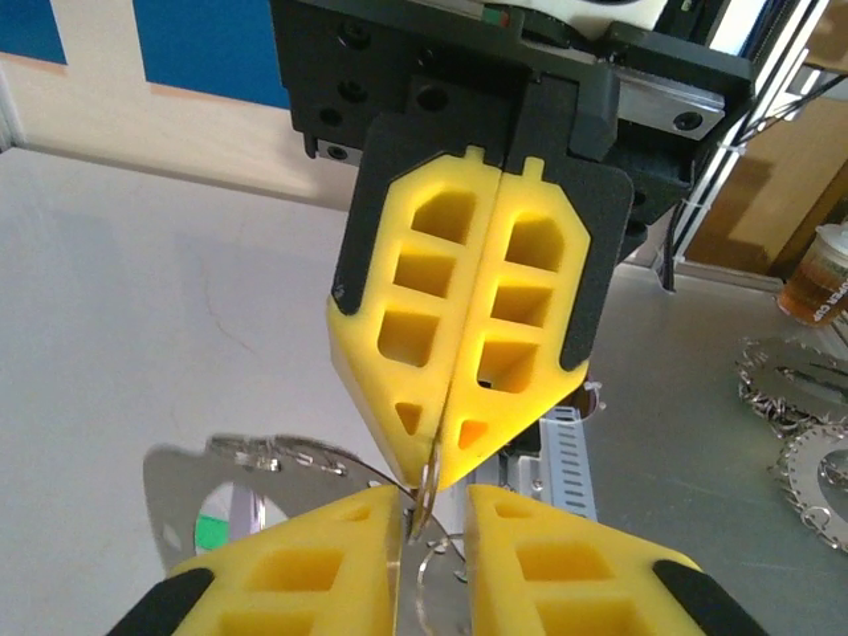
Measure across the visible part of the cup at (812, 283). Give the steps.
Real span ≈ 11.9 cm
Edge pixels: (812, 241), (812, 325)
Span in pixels = 325 - 241 = 84 px
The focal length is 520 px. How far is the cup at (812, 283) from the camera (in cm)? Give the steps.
Distance from the camera = focal length · real span / span in pixels = 520 · 11.9 / 84 = 73.7 cm
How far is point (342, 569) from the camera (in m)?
0.07
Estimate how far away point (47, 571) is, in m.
0.36
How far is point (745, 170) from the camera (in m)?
0.90
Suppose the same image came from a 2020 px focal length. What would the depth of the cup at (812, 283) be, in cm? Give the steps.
Distance from the camera = focal length · real span / span in pixels = 2020 · 11.9 / 84 = 286.2 cm
